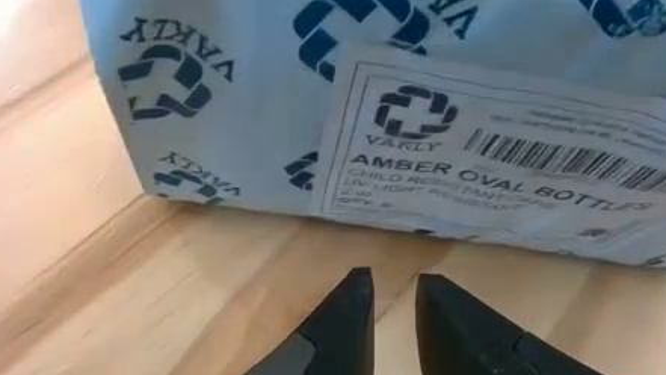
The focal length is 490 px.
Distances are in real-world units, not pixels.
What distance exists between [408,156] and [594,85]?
0.043 m

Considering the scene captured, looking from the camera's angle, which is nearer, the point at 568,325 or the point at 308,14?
the point at 308,14

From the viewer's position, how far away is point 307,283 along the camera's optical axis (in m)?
0.163

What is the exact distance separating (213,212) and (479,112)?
0.099 metres

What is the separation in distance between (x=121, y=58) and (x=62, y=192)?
84 millimetres

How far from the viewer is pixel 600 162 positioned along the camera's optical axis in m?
0.114

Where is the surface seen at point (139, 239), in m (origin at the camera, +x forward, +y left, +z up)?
(0.159, 0.062, -0.017)

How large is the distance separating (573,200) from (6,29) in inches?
7.73

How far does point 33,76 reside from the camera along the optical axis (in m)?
0.173

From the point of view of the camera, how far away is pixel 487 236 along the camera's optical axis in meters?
0.161

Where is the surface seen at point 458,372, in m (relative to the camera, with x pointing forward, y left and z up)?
(0.075, -0.020, -0.029)

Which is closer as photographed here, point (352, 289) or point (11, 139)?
point (352, 289)

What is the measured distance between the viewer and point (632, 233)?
0.487ft

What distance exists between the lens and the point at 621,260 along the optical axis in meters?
0.170

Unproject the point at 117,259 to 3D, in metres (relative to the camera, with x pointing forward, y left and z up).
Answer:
(0.156, 0.068, -0.023)

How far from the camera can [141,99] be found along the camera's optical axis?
10.7 centimetres

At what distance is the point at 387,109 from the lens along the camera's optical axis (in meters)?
0.104

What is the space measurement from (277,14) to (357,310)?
5.3 centimetres

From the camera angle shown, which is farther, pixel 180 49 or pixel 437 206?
pixel 437 206

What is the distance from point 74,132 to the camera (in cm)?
16.8

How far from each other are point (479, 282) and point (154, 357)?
11.1cm
